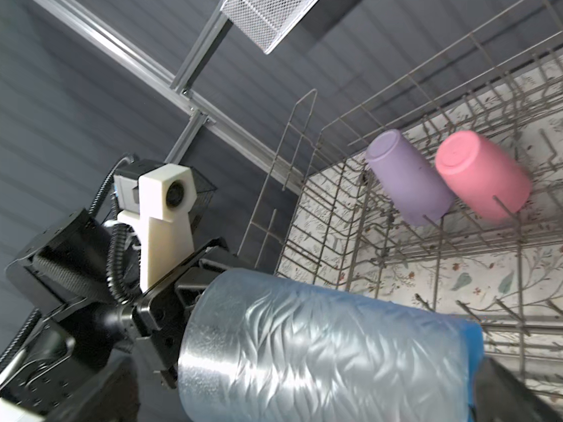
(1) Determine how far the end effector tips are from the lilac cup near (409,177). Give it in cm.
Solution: 41.3
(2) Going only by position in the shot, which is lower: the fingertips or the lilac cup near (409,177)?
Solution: the fingertips
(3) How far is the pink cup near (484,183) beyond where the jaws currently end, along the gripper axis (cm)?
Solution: 28.6
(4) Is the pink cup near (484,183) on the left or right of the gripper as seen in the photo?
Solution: right
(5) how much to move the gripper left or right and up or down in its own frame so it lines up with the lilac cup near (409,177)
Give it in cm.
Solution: right by 15.2 and down by 12.2
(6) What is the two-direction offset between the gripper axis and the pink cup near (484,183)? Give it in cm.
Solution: right by 21.4 and down by 9.2
